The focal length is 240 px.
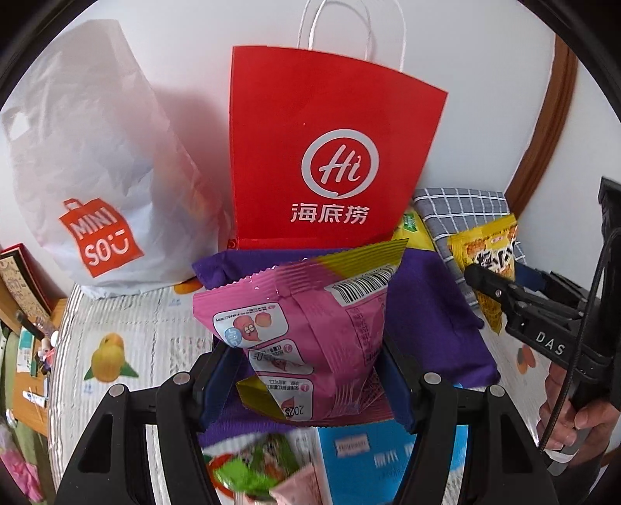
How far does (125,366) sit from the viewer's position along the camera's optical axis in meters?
0.199

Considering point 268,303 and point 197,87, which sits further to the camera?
point 197,87

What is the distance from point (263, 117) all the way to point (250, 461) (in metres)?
0.285

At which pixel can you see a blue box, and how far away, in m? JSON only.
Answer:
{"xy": [388, 455], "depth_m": 0.137}

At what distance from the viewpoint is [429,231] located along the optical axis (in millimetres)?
357

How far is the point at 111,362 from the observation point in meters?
0.196

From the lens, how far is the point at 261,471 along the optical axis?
0.428ft

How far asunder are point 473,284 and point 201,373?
18.2cm

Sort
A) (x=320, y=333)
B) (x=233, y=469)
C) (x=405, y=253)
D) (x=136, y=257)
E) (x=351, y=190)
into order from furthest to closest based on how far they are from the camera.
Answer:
(x=405, y=253), (x=351, y=190), (x=136, y=257), (x=233, y=469), (x=320, y=333)

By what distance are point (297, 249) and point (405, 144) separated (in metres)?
0.187

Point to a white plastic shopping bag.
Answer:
(85, 162)

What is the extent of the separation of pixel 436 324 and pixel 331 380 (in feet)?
0.910

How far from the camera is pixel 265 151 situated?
0.206 m

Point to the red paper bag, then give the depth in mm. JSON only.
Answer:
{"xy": [329, 155], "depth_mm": 219}

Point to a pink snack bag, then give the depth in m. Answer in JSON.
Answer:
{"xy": [311, 322], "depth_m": 0.083}

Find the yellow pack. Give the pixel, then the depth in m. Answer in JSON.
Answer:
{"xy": [489, 256], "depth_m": 0.144}

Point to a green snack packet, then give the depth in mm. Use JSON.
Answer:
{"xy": [252, 465], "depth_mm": 131}

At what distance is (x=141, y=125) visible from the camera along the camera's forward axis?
13.7 centimetres

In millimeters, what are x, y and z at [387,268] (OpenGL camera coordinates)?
(38, 1, -106)

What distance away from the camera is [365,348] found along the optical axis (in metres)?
0.086

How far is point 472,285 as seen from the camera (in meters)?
0.150

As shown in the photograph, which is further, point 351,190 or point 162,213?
point 351,190

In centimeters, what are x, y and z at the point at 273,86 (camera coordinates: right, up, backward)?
(-2.8, 15.5, -15.7)
